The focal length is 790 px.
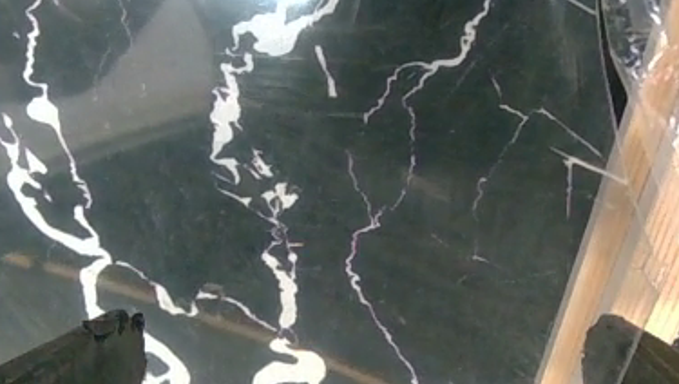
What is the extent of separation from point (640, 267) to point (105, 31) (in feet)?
0.40

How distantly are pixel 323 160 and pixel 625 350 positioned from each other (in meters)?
0.08

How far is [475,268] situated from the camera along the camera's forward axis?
17.9cm

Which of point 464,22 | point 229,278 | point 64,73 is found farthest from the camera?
point 229,278

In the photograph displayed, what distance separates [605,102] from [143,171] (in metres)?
0.10

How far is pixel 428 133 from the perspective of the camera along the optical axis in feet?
0.52

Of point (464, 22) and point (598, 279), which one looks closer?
point (464, 22)

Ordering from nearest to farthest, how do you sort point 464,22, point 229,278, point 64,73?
point 464,22
point 64,73
point 229,278

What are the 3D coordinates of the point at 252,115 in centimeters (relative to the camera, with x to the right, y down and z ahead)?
(-1.7, -1.6, 16.4)

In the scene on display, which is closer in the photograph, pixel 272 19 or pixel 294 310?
pixel 272 19

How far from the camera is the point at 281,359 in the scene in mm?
211

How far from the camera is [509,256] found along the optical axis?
175mm

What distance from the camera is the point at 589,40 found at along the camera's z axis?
0.462 feet

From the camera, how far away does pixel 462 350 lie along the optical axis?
0.647 feet

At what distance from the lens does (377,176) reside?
16.8 cm

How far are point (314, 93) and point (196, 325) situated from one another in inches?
3.16

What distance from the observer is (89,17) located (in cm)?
15.7

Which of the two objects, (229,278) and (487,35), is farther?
(229,278)

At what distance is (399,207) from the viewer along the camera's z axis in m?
0.17

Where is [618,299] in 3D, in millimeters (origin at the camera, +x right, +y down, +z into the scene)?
(63, 24, 172)

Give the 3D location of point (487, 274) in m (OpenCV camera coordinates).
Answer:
(0.035, 0.019, 0.180)

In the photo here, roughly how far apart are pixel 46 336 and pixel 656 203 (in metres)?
0.17
